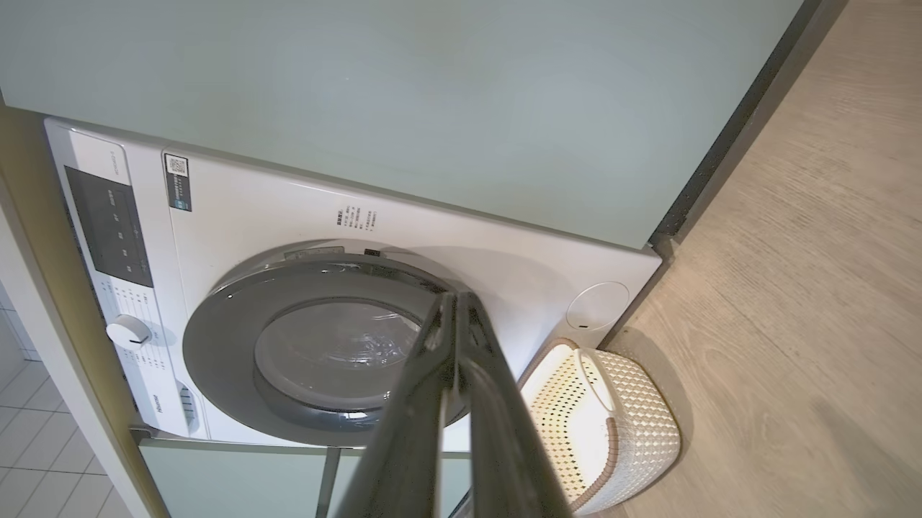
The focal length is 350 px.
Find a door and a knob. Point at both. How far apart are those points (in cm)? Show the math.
Door: pixel (215, 344), depth ≈ 51.3 cm
Knob: pixel (128, 333), depth ≈ 48.5 cm
Offset across the image ≈ 11.2 cm
Depth offset = 51.3 - 48.5 = 2.8 cm
Total distance = √(offset across the image² + depth offset²) = √(11.2² + 2.8²) = 11.5 cm
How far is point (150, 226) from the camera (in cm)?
41.8
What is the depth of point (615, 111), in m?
0.41
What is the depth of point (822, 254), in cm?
38.4
